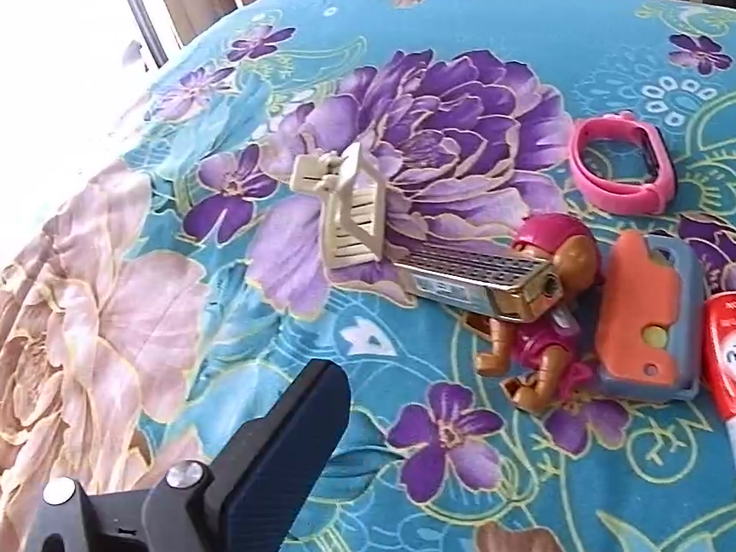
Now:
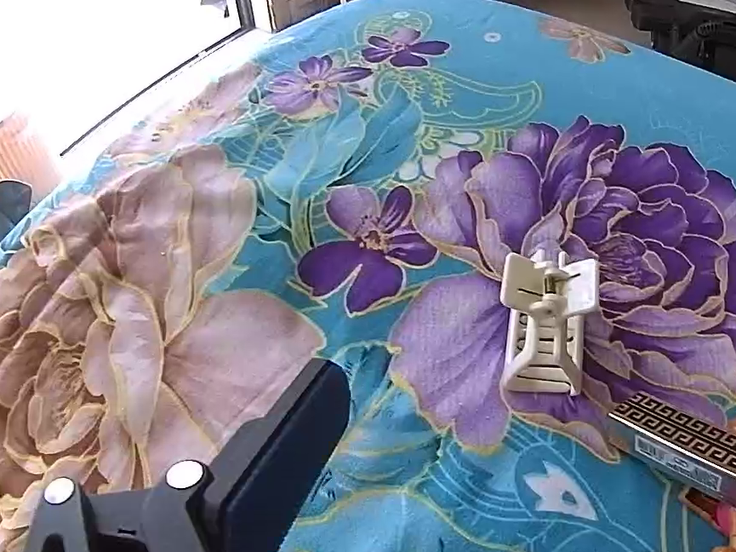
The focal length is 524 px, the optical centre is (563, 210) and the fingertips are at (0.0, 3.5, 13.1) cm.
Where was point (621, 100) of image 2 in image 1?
[435, 29]
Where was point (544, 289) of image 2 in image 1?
[324, 173]
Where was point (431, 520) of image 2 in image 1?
[273, 379]
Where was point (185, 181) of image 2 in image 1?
[102, 191]
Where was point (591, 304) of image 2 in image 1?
[364, 177]
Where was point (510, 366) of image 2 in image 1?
[325, 249]
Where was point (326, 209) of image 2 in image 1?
[198, 177]
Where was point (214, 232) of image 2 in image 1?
[125, 220]
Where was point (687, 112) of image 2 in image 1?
[493, 21]
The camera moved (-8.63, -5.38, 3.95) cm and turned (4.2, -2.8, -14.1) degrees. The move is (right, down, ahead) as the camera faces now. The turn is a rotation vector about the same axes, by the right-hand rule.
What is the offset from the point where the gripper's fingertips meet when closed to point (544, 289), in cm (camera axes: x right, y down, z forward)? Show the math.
Match in image 1: (324, 173)
Lens distortion: too large to triangulate
Depth by eye ≈ 18.9 cm
Right of the camera = (x − centre x) × depth / focal length = (544 − 563) × 18.9 / 524 = -0.7 cm
Down from the camera = (y − centre y) × depth / focal length = (289 − 210) × 18.9 / 524 = 2.8 cm
From the fingertips = (right, down, depth) − fingertips = (-0.7, 2.8, 18.9) − (0.0, 3.5, 13.1) = (-0.7, -0.7, 5.8) cm
Between the fingers? no
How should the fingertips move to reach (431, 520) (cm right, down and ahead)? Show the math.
Match in image 1: (273, 379)
Lens distortion: too large to triangulate
Depth by eye ≈ 15.8 cm
Right of the camera ≈ -4.7 cm
Down from the camera ≈ 11.0 cm
From the fingertips = (right, down, depth) − fingertips = (-4.7, 11.0, 15.8) − (0.0, 3.5, 13.1) = (-4.7, 7.5, 2.7) cm
Between the fingers? no
